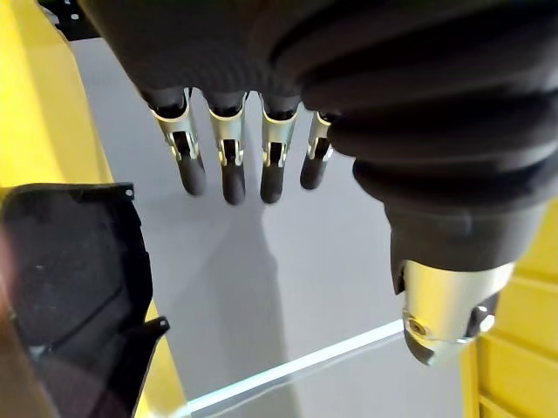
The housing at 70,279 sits 15.1 cm from the camera.
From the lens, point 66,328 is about 13.2 cm away.
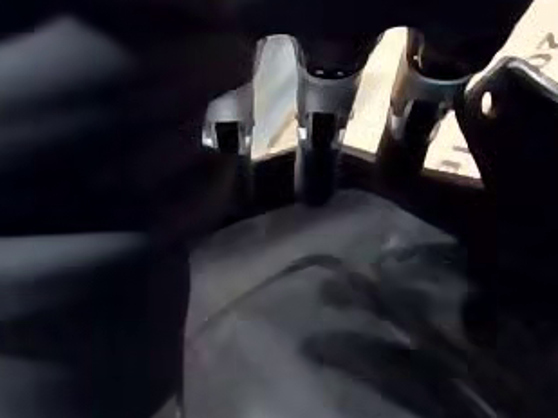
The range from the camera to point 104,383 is 6.0 cm.
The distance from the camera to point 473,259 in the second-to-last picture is 14.5 cm.
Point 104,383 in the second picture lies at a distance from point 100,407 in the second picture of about 0.3 cm.
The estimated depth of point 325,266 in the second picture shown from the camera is 19.3 cm.
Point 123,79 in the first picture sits 59.7 cm from the camera.
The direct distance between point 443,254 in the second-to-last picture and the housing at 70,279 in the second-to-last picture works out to 21.4 cm.
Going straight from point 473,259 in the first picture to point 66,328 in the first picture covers 21.7 cm.
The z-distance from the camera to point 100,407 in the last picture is 6.1 cm.
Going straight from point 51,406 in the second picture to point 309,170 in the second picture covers 10.3 cm.
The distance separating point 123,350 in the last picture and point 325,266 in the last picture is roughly 13.6 cm.
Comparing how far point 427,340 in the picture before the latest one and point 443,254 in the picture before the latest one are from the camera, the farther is point 427,340 in the picture before the latest one.
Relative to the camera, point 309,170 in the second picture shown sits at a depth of 15.0 cm.
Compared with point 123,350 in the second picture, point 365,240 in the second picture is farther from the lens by 12.9 cm.
